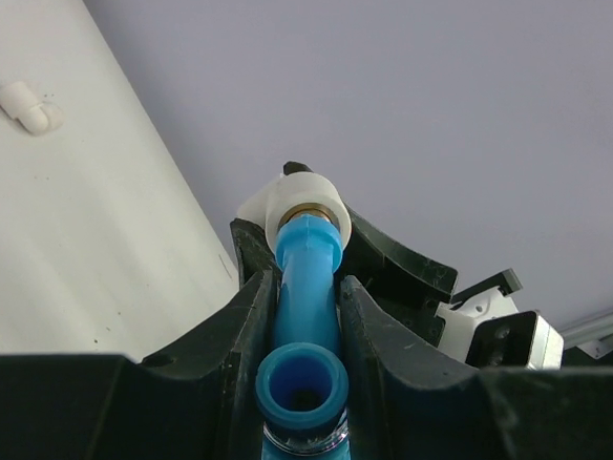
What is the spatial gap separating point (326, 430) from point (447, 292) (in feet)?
0.538

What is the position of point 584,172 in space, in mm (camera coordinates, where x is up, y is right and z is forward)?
(98, 478, 704)

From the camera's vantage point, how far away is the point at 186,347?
0.082 metres

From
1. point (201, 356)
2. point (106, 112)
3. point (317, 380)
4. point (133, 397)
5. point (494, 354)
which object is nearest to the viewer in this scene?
point (133, 397)

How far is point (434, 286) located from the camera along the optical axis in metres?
0.239

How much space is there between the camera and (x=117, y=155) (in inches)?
23.88

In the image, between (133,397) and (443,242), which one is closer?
(133,397)

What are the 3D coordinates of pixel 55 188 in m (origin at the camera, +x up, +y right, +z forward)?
(0.048, -0.292, 0.469)

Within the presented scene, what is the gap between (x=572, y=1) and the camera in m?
0.643

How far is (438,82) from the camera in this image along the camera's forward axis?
0.705 meters

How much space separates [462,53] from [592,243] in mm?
410

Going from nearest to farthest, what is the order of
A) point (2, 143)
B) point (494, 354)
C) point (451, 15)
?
point (494, 354) < point (2, 143) < point (451, 15)

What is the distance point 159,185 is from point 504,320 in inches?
23.14

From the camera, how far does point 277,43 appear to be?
73.8 cm

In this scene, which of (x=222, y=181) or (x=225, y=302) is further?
(x=222, y=181)

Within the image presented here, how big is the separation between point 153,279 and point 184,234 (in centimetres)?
13.8

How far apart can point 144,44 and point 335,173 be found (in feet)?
1.451

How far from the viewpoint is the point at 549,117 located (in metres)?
0.690

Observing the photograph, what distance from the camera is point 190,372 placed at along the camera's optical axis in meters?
0.064

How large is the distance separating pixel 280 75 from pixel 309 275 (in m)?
0.684

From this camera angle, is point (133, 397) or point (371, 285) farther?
point (371, 285)

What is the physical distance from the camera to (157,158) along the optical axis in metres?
0.714

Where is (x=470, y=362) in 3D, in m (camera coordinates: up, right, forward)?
(-0.074, 0.092, 0.228)
